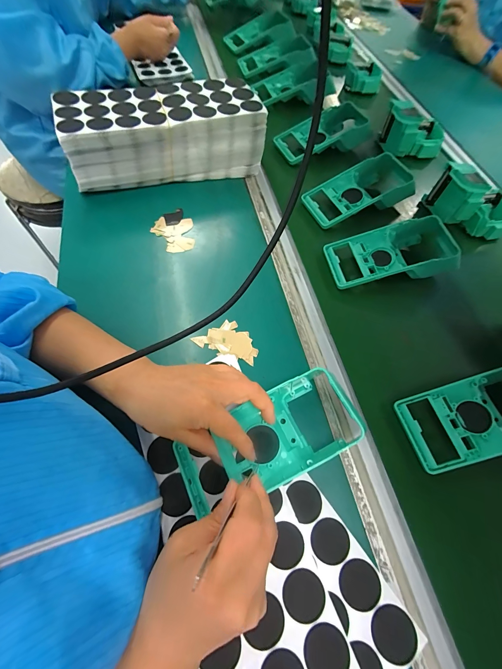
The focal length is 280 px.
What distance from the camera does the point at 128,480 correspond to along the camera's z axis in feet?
0.732

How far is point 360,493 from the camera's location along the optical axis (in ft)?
0.944

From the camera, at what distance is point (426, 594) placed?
0.256m

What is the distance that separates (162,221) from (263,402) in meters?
0.336

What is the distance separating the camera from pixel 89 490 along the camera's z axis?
0.199m

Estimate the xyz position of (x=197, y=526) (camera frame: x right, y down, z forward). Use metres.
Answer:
(-0.038, 0.137, 0.200)

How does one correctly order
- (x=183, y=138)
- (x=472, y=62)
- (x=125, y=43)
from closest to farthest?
(x=183, y=138)
(x=125, y=43)
(x=472, y=62)

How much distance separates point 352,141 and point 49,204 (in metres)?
0.822

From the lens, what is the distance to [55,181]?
728 millimetres

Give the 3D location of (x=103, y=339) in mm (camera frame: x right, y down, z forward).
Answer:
(-149, 5, 281)

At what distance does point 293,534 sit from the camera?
0.251 meters

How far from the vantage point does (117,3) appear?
0.771 m

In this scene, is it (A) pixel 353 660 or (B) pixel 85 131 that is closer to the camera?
(A) pixel 353 660

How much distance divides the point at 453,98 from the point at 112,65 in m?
0.895

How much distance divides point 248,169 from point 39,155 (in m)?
0.548

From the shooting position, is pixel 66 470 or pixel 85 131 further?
pixel 85 131

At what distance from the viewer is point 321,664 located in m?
0.215

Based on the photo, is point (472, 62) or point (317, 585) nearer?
point (317, 585)

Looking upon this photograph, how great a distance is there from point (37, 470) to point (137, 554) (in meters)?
0.096

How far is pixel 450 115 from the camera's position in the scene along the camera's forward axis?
0.792 metres

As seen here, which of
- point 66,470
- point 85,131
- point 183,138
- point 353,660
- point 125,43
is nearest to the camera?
point 66,470

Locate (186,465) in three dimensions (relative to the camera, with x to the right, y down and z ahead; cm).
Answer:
(-6.2, 12.7, 27.0)

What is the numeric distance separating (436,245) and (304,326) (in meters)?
0.281
